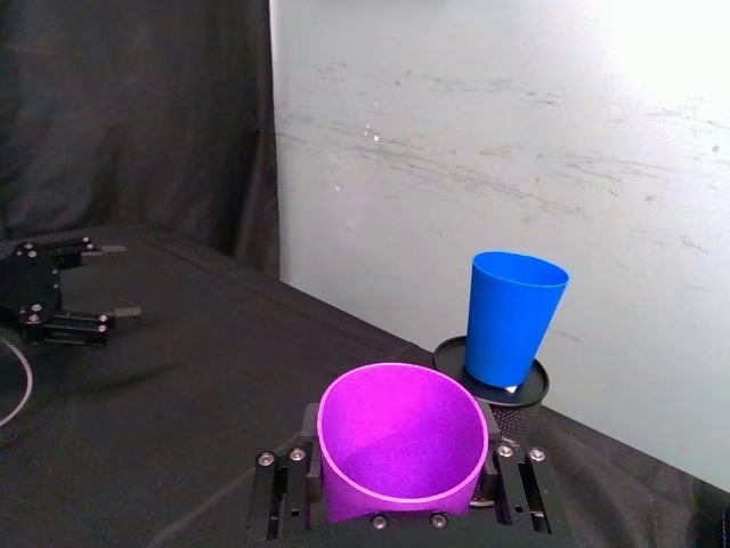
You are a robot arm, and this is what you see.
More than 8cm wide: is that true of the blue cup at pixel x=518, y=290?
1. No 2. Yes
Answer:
1. No
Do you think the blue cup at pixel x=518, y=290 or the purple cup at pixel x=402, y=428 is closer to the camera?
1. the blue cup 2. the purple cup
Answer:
2. the purple cup
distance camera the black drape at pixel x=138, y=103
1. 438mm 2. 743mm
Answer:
2. 743mm
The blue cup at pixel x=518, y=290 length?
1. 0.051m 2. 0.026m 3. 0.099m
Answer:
3. 0.099m
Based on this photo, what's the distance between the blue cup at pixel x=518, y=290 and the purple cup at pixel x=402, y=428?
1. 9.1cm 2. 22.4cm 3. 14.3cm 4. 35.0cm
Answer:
3. 14.3cm
